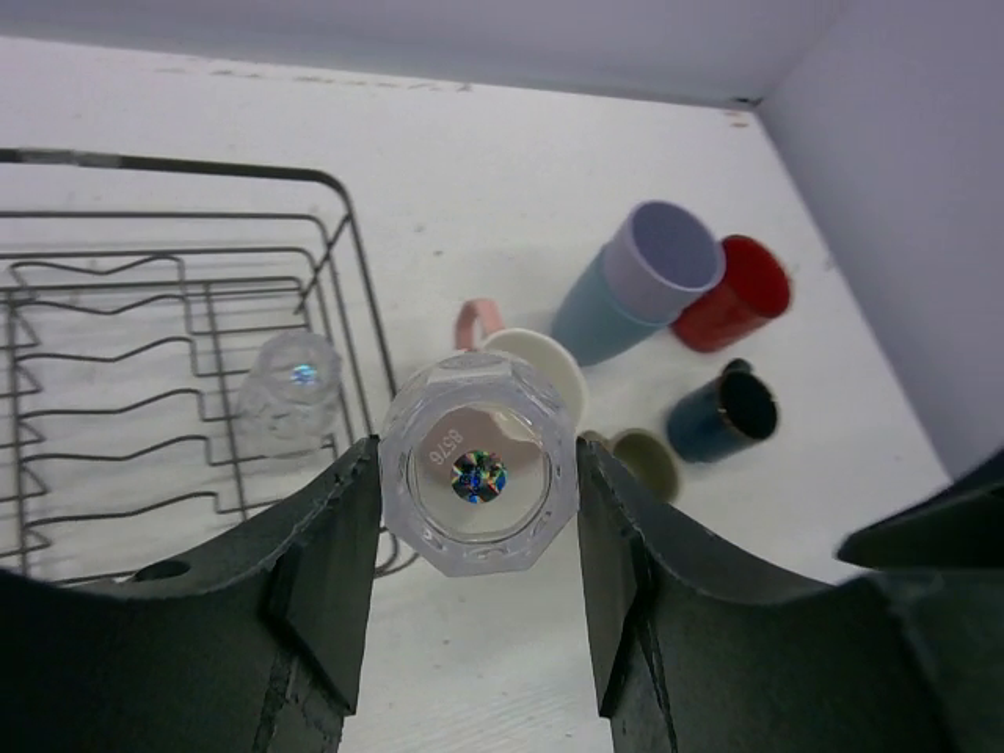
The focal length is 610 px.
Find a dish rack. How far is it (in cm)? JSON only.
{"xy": [141, 309], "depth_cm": 41.6}
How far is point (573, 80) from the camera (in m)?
0.733
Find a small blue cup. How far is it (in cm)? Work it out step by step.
Pixel: (590, 325)
Edges: (572, 287), (629, 347)
Size in the image = √((629 - 572)² + (347 - 287)²) = 83 px
Real size ≈ 6.6 cm
Distance from the camera = focal length · real size / size in the image = 610 · 6.6 / 83 = 48.5 cm
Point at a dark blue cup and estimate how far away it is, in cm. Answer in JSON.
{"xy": [727, 416], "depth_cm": 53.7}
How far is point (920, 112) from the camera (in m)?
0.717
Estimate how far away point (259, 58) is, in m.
0.559
